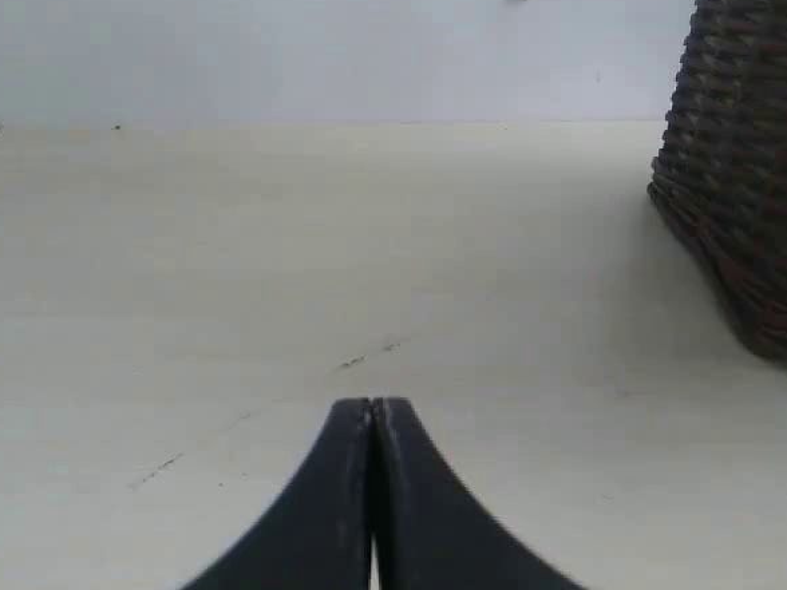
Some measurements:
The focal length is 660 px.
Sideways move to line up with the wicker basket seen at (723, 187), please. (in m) right 0.221 meters
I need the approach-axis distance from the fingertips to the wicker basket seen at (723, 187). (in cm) 30.6 centimeters
